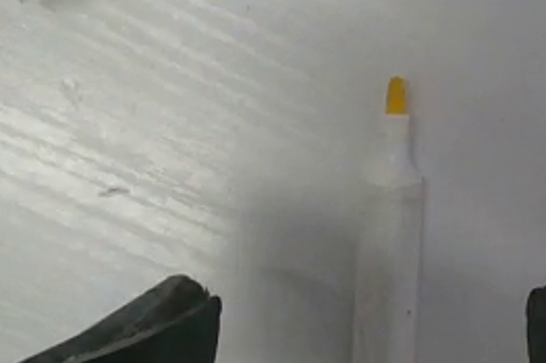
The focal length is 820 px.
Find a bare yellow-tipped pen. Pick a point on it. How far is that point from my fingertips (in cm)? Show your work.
Where the fingertips would meet: pixel (369, 301), depth ~ 14.9 cm
Bare yellow-tipped pen: pixel (391, 206), depth ~ 16.8 cm
Forward = object depth - fingertip depth = 16.8 - 14.9 = 1.9 cm
Right of the fingertips ~ 0.4 cm
Down from the fingertips ~ -1.7 cm
Total distance = sqrt(forward**2 + right**2 + down**2) = sqrt(1.9**2 + 0.4**2 + (-1.7)**2) = 2.6 cm
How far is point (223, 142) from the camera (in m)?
0.168
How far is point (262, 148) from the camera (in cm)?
16.8
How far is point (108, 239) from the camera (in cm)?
17.3
